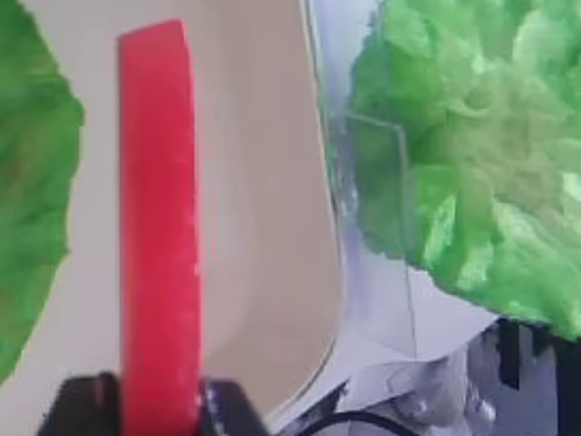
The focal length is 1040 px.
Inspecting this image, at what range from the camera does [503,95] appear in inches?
11.41

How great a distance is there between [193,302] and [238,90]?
0.559ft

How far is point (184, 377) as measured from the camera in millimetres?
102

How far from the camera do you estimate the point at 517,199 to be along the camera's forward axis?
12.05 inches

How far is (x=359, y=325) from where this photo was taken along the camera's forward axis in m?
0.326

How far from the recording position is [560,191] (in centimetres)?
29.6

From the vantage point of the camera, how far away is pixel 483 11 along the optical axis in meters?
0.281

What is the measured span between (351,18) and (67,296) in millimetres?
108

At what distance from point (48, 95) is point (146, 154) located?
0.108 metres

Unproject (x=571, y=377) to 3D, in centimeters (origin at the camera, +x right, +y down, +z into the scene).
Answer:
(12.2, 7.0, 48.8)

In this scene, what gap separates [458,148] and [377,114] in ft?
0.087

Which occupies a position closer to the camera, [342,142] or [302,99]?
[302,99]

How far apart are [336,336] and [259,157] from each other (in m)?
0.056

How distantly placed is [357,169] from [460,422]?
1.186 meters

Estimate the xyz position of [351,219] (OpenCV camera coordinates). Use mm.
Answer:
(17, 0, 307)

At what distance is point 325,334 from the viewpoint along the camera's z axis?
0.296 m

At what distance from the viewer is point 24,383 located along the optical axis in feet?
0.830

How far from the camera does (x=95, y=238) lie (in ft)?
0.835

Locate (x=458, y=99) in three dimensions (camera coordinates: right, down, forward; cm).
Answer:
(4.6, -3.3, 29.8)
